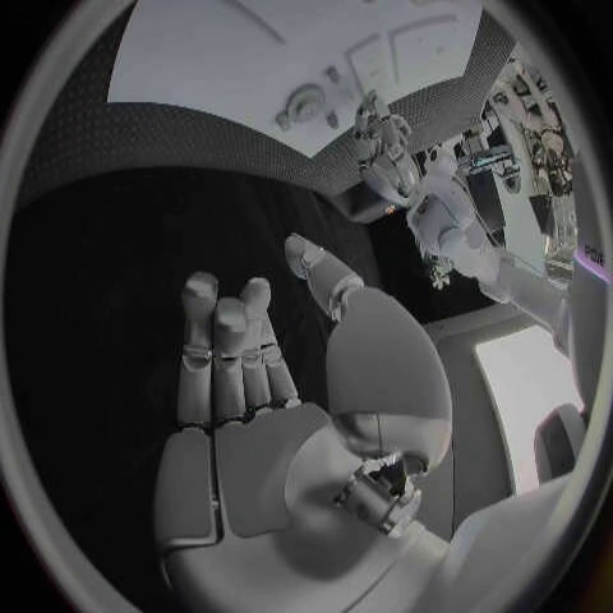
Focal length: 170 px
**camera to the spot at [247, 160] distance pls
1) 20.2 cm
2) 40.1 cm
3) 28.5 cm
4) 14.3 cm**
3

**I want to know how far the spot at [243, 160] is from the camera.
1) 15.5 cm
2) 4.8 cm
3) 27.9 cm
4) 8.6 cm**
3

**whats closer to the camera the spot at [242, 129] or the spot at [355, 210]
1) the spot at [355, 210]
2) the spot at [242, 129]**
2

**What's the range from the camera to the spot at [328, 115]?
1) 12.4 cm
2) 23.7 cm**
2

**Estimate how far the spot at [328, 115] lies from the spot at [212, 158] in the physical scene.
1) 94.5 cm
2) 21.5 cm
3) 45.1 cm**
2

